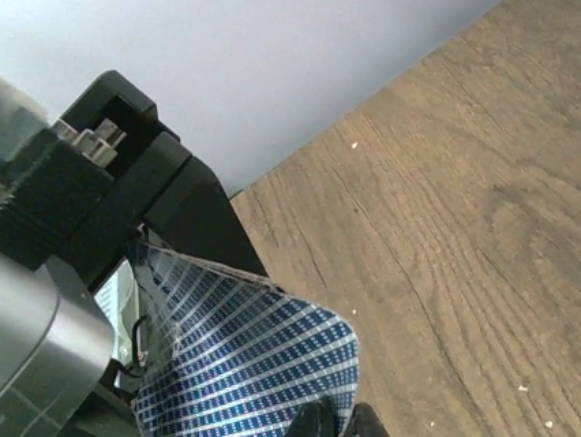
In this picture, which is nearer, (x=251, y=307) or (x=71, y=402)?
(x=71, y=402)

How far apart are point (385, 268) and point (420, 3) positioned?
34.1 cm

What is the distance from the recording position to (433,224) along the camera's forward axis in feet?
1.40

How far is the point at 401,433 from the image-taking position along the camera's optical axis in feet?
1.13

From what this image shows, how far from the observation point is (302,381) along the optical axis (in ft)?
0.34

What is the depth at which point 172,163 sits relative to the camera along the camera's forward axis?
127 mm

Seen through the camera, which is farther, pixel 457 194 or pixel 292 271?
pixel 292 271

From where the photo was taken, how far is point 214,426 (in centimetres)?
12.6

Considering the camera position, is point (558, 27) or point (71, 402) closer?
point (71, 402)

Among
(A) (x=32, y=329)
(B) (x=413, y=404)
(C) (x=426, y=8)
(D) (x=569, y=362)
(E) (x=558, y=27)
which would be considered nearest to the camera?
(A) (x=32, y=329)

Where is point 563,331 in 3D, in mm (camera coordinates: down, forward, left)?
(71, 320, -172)

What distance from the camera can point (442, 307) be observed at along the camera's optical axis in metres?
0.38

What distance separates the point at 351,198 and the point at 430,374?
196mm

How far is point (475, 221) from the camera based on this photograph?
40.5cm

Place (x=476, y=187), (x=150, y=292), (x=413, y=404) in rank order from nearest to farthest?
(x=150, y=292) → (x=413, y=404) → (x=476, y=187)

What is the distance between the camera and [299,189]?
55.4 centimetres

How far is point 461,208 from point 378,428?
1.196 ft

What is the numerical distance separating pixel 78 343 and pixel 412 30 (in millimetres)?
626

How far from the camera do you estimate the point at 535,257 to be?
0.36 m

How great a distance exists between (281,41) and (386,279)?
0.31 meters

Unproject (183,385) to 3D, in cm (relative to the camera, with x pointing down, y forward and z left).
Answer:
(4.3, 13.7, 2.7)

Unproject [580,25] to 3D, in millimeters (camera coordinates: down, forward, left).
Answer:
(-170, 457, -256)

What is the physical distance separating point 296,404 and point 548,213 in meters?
0.33
